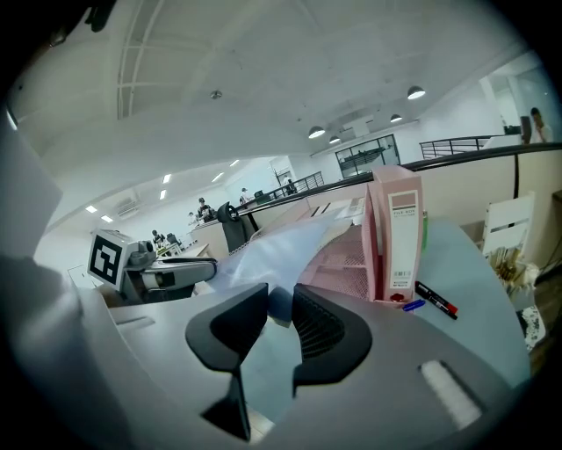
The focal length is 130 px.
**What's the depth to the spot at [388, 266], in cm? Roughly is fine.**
approx. 19 centimetres

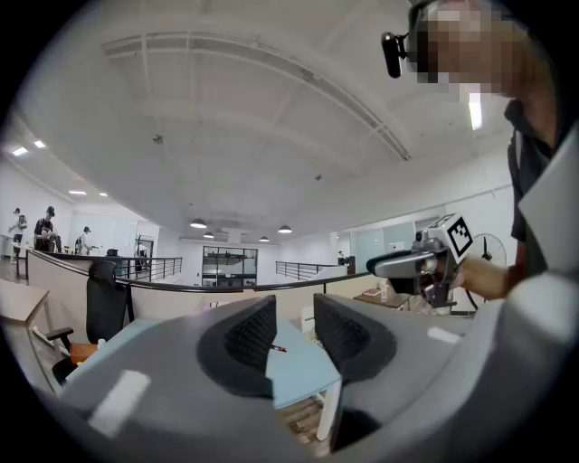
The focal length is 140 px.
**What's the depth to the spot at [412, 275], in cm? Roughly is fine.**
approx. 16 centimetres

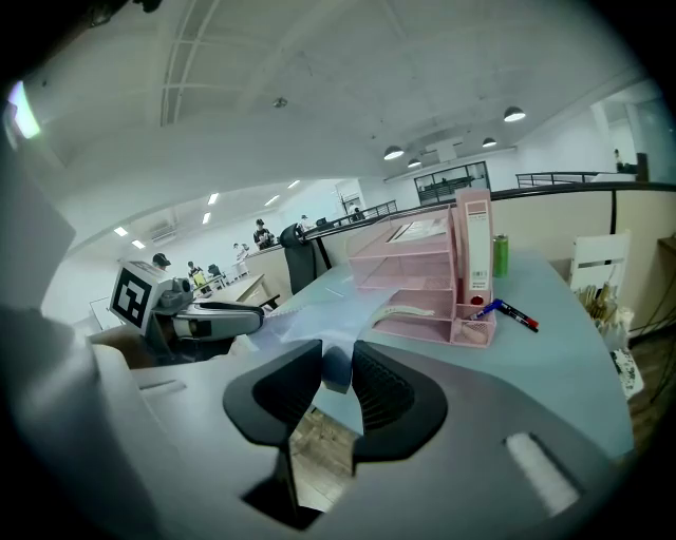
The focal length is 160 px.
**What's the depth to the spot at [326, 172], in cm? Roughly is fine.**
approx. 363 centimetres

